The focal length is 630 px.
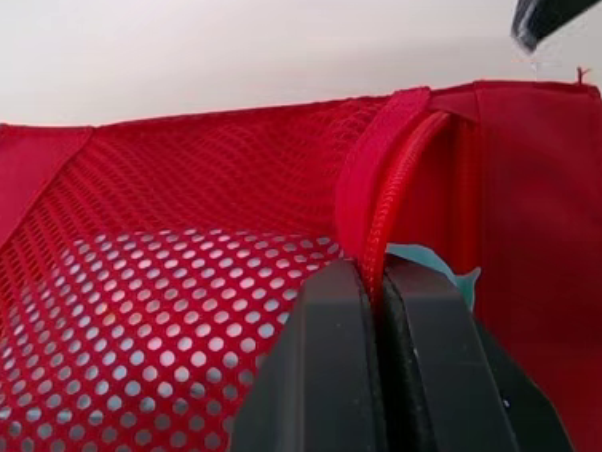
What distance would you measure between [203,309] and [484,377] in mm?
69

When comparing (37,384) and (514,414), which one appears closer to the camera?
(514,414)

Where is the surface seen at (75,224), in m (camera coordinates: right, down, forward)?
(-0.058, 0.000, 0.161)

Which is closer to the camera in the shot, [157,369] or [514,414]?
[514,414]

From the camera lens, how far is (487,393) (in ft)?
0.204

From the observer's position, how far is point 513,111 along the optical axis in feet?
0.536

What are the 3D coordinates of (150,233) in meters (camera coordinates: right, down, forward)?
(-0.035, 0.002, 0.146)

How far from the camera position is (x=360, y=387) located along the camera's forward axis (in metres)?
0.062

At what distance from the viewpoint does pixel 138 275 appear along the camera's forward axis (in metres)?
0.132

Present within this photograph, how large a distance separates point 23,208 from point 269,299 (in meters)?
0.097

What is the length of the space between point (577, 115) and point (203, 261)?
0.349 feet

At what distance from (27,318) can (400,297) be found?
93mm

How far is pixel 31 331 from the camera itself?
0.427 feet

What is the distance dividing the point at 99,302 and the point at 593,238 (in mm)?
112

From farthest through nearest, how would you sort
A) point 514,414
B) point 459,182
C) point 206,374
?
1. point 459,182
2. point 206,374
3. point 514,414

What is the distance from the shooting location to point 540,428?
6.1 centimetres

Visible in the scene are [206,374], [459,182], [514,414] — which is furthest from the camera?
[459,182]

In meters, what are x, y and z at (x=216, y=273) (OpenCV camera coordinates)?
(-0.017, 0.010, 0.128)

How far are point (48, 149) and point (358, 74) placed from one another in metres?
0.106

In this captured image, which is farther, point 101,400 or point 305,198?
point 305,198

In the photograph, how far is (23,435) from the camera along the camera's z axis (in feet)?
0.366

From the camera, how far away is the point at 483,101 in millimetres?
164

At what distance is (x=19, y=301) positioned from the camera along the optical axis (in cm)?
14.1
